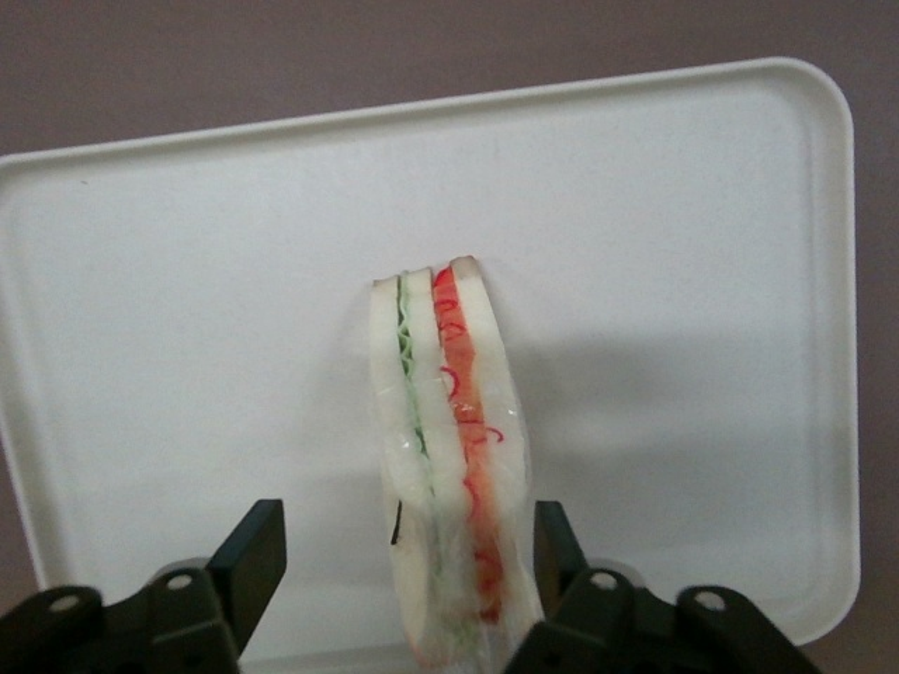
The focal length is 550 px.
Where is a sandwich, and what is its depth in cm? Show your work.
Position in the image: (447, 464)
Endpoints: (380, 476), (527, 460)
Span in the image = √((527 − 380)² + (476 − 460)²) = 148 px
Actual span ≈ 5.1 cm
Distance from the camera = focal length × actual span / span in the image = 550 × 5.1 / 148 = 19.0 cm
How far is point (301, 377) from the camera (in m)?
0.24
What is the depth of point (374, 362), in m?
0.20
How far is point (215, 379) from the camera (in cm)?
24.5
